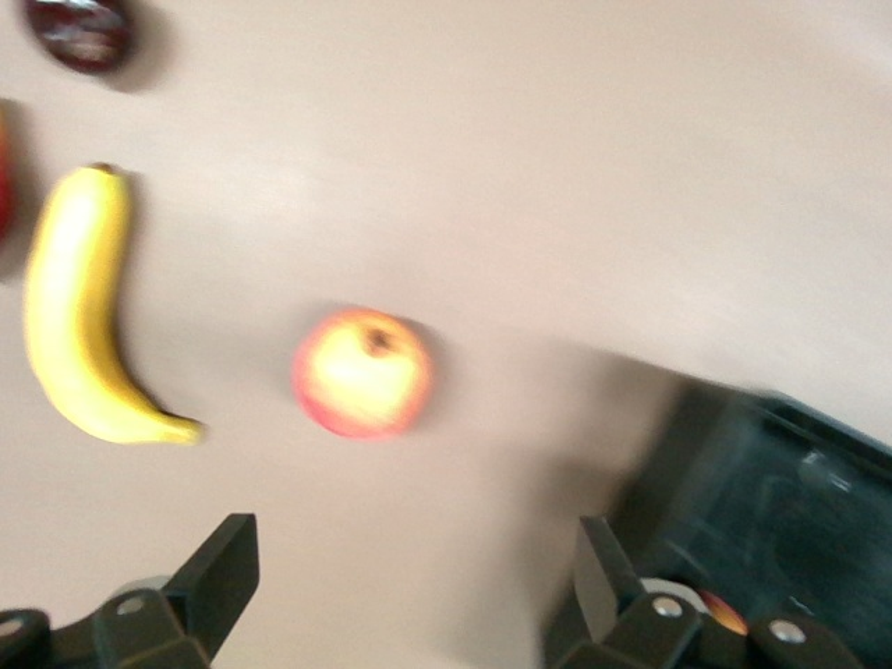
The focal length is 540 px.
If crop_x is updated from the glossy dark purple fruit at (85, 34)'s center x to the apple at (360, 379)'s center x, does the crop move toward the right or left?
right
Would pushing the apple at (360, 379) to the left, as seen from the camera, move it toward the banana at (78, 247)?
yes
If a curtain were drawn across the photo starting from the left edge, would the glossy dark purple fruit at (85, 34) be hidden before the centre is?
yes
